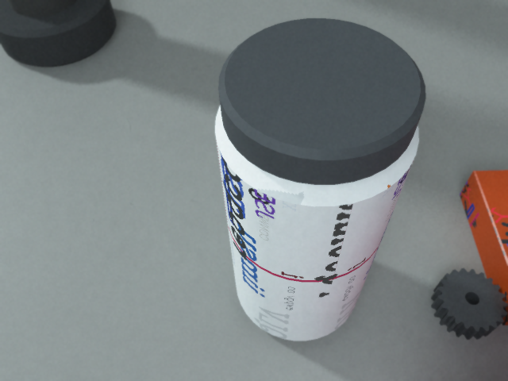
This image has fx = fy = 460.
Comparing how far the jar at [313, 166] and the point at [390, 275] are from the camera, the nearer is the jar at [313, 166].
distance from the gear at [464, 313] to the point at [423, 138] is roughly 13.1 centimetres
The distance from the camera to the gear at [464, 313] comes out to 23.4 centimetres.
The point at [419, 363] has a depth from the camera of 23.4 centimetres.
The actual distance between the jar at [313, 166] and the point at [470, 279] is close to 16.5 centimetres.
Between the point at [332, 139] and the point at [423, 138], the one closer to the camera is the point at [332, 139].
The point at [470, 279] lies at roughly 24.5 centimetres from the camera.
